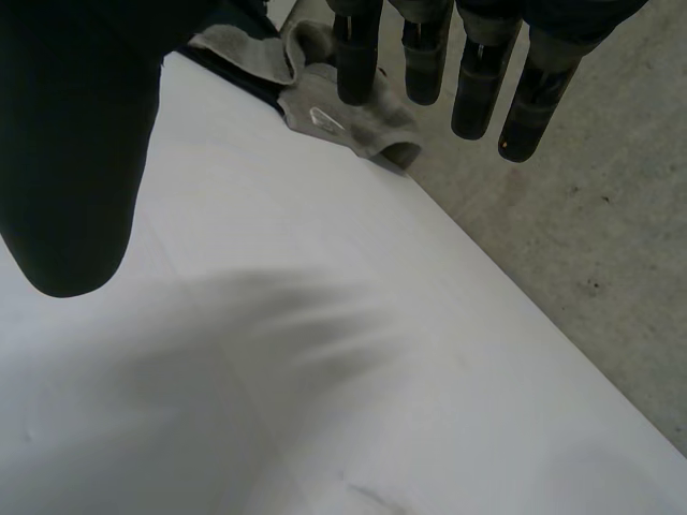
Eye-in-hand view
Prompt: Quick one: depth of the grey-green garment seen at <354, 118>?
Response: About 648 mm.

Prompt: how far between the grey-green garment seen at <354, 118> and the point at <194, 170>
Response: About 407 mm.

Prompt: I need to know: is the point at <37, 409> nearer the camera than the point at <547, 335> is? (yes/no)
Response: Yes.

